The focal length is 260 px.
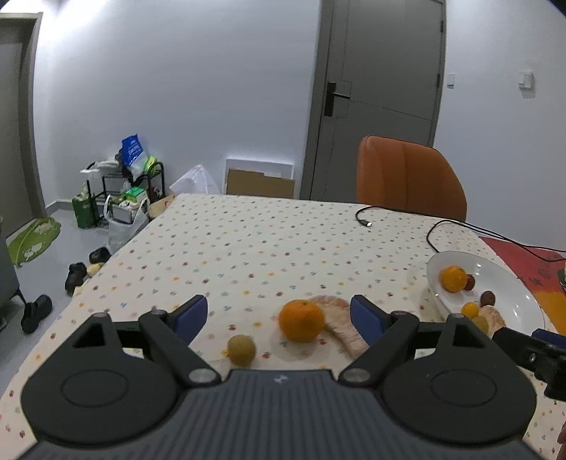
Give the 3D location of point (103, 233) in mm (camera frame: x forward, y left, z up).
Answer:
(1731, 1392, 26)

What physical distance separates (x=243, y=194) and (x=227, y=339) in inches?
62.43

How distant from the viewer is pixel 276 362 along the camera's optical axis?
217mm

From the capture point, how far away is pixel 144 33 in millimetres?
1260

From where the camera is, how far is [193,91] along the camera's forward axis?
1.498 meters

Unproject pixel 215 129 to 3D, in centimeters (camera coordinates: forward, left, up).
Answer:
(161.9, 43.6, 71.7)

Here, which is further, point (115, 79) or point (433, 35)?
point (115, 79)

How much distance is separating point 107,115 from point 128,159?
0.528 m

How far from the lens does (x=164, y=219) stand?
436 mm

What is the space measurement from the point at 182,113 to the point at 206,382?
73.43 inches

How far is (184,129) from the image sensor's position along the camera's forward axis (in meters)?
1.619

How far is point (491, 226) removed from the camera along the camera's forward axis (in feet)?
3.209

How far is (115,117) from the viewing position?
1.559 m

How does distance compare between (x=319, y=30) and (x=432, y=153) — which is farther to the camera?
(x=319, y=30)

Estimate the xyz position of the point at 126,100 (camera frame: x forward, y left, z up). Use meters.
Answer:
(1.503, 1.138, 1.002)

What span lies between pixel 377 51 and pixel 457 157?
0.848 meters

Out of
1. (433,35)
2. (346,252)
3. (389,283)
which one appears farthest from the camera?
(433,35)

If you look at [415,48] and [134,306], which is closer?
[134,306]

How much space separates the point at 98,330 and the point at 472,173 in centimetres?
159.1

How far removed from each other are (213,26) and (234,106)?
0.613 metres

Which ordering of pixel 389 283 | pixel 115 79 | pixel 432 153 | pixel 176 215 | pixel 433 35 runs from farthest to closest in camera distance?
pixel 115 79
pixel 433 35
pixel 432 153
pixel 176 215
pixel 389 283

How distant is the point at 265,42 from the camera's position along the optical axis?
1.338 metres

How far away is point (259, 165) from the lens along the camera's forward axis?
5.602 feet
